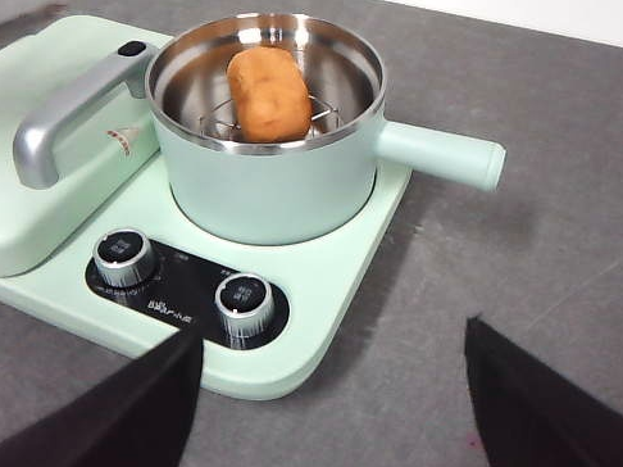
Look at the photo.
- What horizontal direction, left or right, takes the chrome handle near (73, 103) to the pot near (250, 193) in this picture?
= right
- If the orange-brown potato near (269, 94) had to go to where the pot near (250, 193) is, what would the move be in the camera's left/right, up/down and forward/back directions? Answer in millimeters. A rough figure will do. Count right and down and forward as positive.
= [-9, +64, -21]
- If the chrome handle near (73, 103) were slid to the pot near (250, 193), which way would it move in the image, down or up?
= down
